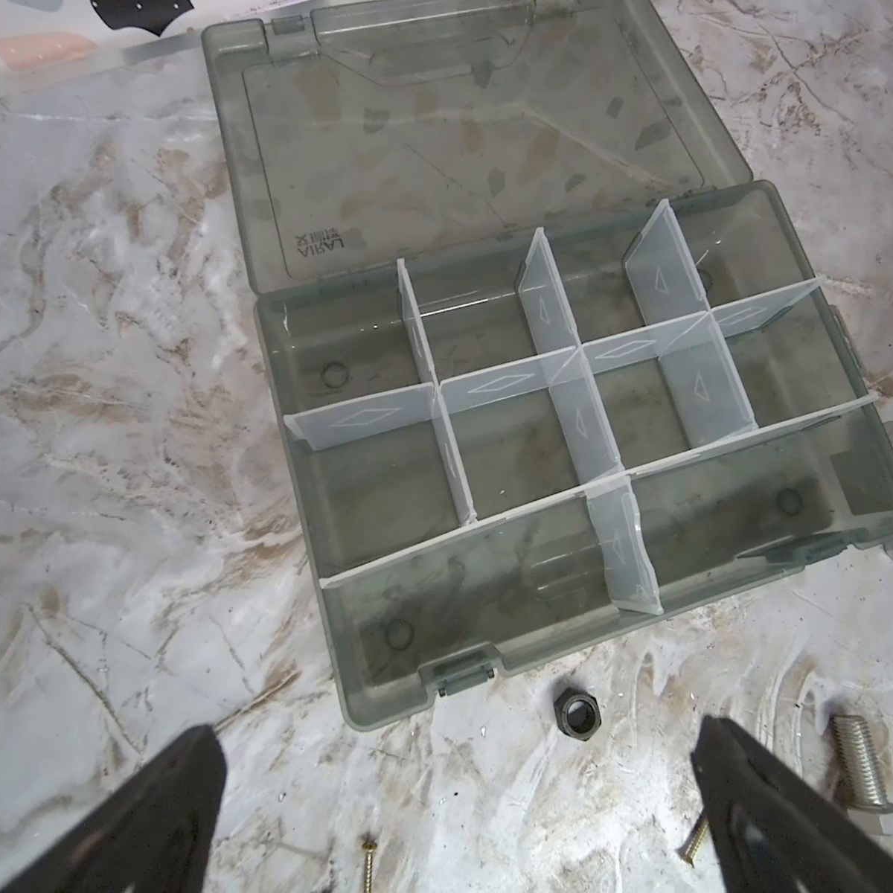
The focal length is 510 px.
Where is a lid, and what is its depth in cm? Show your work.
Location: (453, 116)
Edges: (228, 162), (689, 68)
Apparent span = sqrt((689 - 228)^2 + (162 - 68)^2) = 470 px
True span: about 32.1 cm
Depth = focal length * true span / apparent span = 510 * 32.1 / 470 = 34.8 cm
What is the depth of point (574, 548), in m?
0.286
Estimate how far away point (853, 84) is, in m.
0.376
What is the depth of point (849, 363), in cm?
26.7
